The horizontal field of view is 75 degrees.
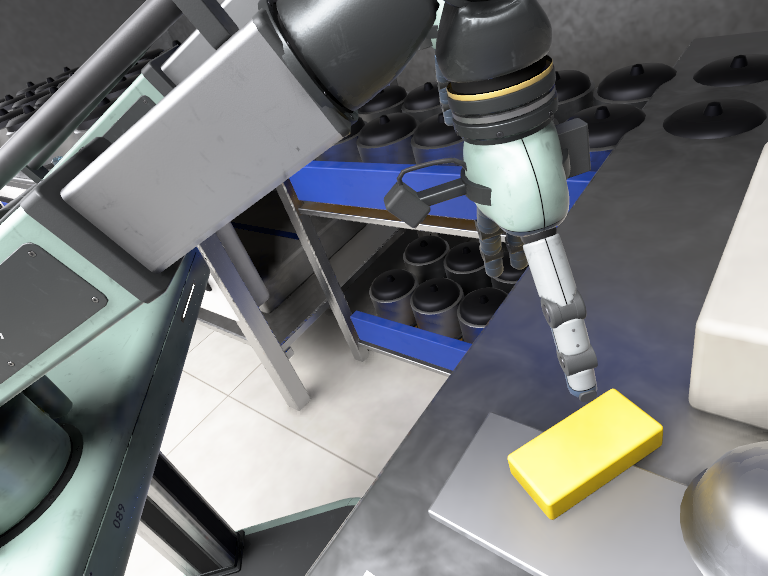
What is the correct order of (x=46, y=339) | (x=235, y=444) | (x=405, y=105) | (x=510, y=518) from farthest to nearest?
1. (x=235, y=444)
2. (x=405, y=105)
3. (x=510, y=518)
4. (x=46, y=339)

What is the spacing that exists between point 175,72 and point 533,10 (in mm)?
424

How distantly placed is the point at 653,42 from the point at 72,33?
194.67 inches

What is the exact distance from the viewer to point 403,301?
1825mm

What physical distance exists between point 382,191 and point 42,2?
5008 mm

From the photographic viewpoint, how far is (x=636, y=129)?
976 mm

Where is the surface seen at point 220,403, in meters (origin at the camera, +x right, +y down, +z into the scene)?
(-0.673, 0.475, 2.067)

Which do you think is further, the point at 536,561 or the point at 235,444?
the point at 235,444

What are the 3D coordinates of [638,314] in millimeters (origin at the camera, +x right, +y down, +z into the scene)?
(310, 32, 611)

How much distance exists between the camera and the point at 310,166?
141.9 cm

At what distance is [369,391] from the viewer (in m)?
1.880

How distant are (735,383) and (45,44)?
5.836 m

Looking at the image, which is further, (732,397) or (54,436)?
(54,436)

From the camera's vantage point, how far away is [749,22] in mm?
2508

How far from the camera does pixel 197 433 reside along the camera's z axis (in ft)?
6.461

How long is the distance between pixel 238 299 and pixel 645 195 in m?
1.198

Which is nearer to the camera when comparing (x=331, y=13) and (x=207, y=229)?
(x=331, y=13)

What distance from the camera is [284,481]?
1.674m

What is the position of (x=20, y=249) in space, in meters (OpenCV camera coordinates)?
(-0.208, -0.022, 0.287)

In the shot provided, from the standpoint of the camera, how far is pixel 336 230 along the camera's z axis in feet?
7.056

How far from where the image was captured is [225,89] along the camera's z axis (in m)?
0.248

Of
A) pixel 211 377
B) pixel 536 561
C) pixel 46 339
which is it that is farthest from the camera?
pixel 211 377

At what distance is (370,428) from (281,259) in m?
0.743
